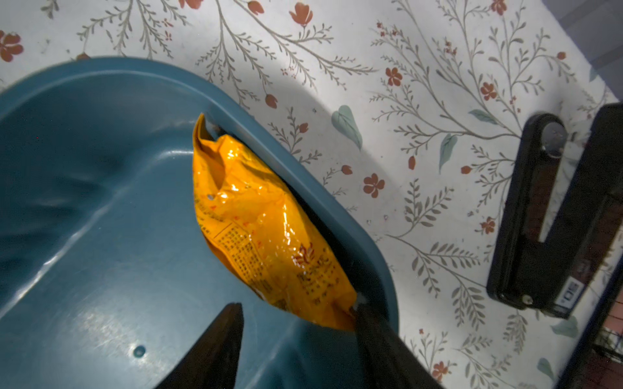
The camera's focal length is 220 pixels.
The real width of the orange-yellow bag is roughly four centimetres.
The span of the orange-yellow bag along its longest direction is nine centimetres.
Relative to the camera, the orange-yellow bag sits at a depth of ten centimetres.
